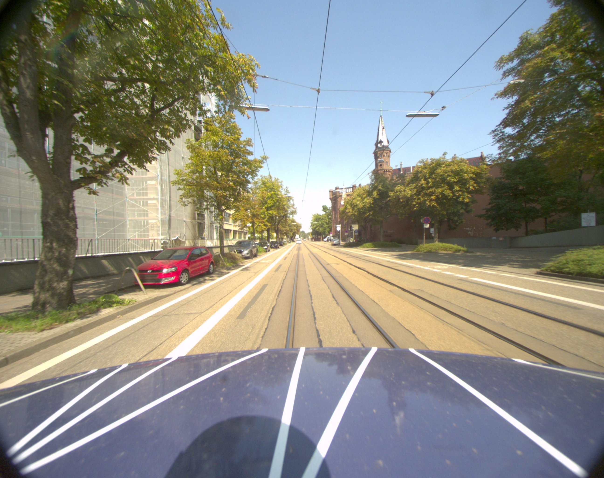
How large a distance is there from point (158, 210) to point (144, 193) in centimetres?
229

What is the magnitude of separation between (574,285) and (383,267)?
6.36 m

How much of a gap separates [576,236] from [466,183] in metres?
12.1

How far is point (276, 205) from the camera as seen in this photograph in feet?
106

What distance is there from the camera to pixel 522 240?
23.3m

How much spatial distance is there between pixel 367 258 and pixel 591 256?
10228 mm

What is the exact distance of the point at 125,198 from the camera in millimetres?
20127

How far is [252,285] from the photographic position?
25.9 ft

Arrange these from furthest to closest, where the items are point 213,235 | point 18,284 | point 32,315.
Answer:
point 213,235 > point 18,284 > point 32,315

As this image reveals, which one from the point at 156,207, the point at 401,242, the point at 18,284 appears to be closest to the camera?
the point at 18,284

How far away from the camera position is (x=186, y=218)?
2533 cm

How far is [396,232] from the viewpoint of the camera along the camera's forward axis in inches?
1597

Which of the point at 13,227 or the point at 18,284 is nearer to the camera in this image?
the point at 18,284

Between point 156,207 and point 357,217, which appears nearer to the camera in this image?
point 156,207

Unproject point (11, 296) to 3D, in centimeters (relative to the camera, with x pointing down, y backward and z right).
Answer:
(174, -668, -918)

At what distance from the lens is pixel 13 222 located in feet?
40.3

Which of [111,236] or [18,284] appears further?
[111,236]

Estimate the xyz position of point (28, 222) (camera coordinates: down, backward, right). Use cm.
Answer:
(-114, -1294, -1677)

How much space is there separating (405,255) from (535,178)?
18.3 m

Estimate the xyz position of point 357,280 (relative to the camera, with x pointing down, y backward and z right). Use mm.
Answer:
(1479, -8098, 2089)

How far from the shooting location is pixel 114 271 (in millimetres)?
10381

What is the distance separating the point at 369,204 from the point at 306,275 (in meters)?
23.7

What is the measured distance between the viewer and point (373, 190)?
101 ft
